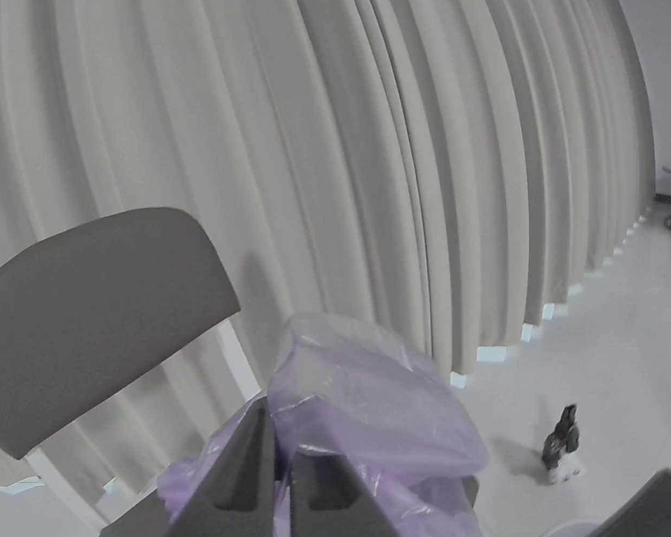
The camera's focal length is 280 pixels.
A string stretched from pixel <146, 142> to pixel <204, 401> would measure 62.4 cm.
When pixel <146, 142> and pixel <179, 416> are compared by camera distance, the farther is pixel <179, 416>.
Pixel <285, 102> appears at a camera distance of 56.2 cm.
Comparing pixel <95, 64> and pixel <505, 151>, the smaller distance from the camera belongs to pixel <95, 64>.
